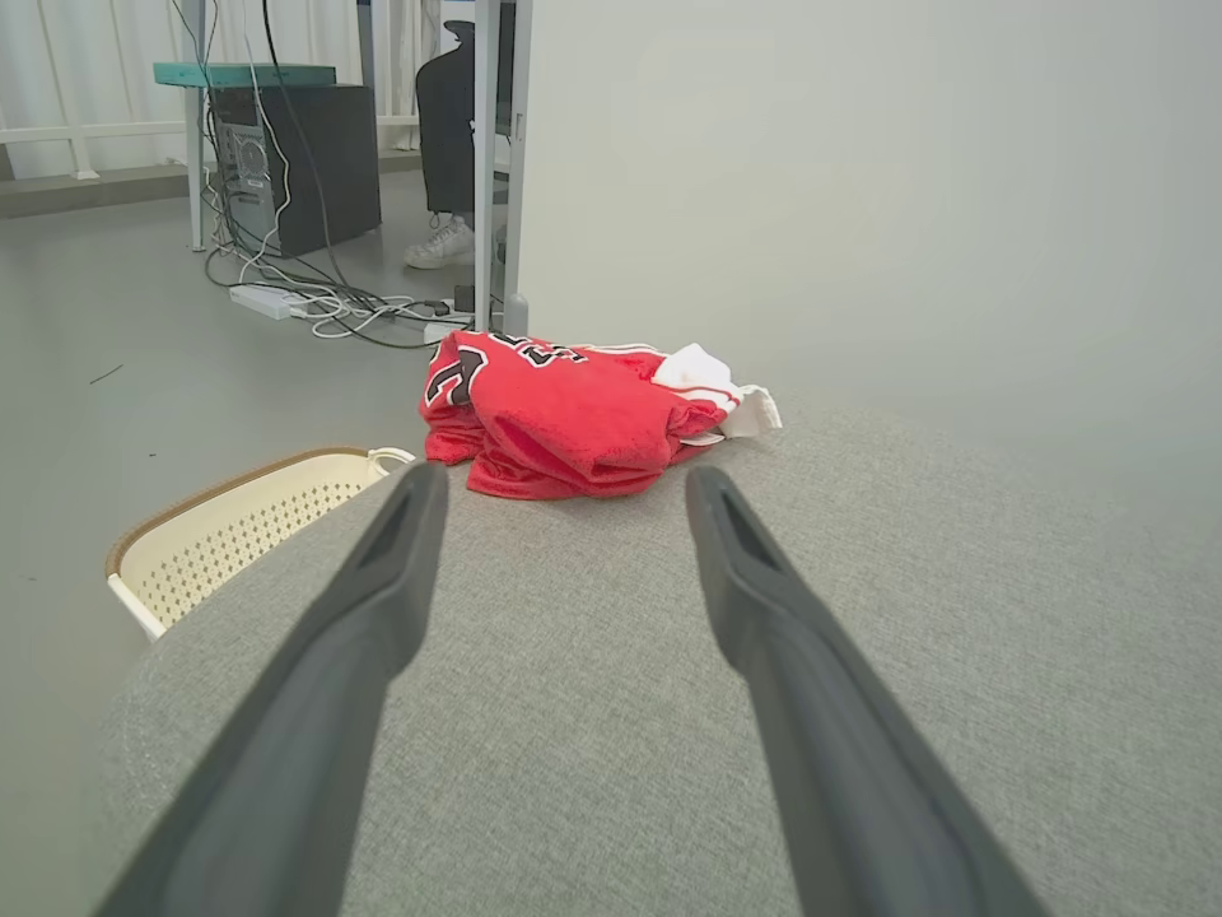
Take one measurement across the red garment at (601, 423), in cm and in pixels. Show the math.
True span ≈ 17.3 cm
Edge pixels: (420, 409), (707, 432)
Span in the image = √((707 − 420)² + (432 − 409)²) = 288 px
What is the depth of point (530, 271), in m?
1.008
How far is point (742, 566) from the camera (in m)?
0.079
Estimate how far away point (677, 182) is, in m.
0.809
